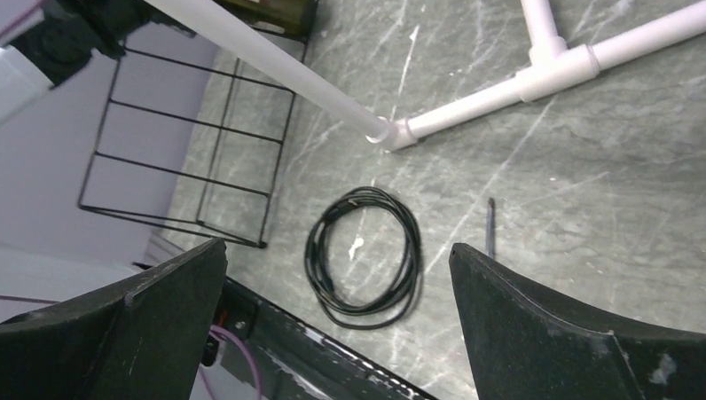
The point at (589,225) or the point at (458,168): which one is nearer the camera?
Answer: point at (589,225)
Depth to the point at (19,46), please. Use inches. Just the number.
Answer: 15.2
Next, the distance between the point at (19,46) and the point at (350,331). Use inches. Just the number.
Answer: 18.8
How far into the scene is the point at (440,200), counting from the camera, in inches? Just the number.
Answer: 17.6
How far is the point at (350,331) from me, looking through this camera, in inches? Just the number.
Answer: 19.1
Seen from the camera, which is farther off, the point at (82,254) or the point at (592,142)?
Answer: point at (82,254)
